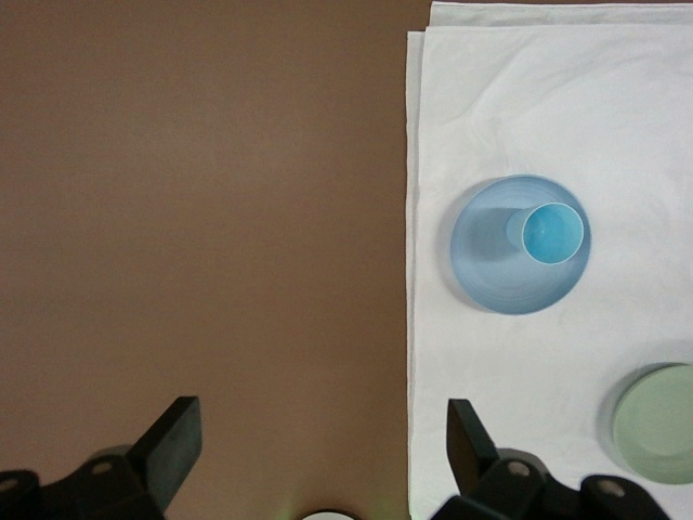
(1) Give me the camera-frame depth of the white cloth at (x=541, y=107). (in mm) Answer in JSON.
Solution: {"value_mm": 565}
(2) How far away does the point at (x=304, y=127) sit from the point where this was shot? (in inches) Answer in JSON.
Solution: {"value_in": 23}
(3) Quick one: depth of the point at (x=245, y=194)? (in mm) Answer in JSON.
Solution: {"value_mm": 601}
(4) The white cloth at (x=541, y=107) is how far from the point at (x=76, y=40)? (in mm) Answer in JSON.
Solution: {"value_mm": 641}
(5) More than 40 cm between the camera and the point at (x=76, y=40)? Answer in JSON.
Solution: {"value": true}
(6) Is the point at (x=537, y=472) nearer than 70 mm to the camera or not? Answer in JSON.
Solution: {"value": false}
